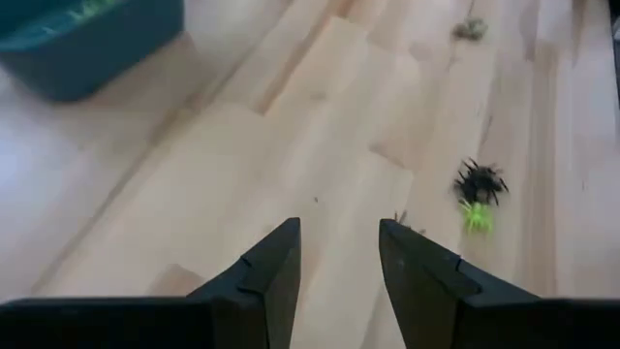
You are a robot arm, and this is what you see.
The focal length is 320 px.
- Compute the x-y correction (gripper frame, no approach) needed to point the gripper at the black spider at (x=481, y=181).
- 128 mm right, 35 mm down
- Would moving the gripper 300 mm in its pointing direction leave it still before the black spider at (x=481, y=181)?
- No
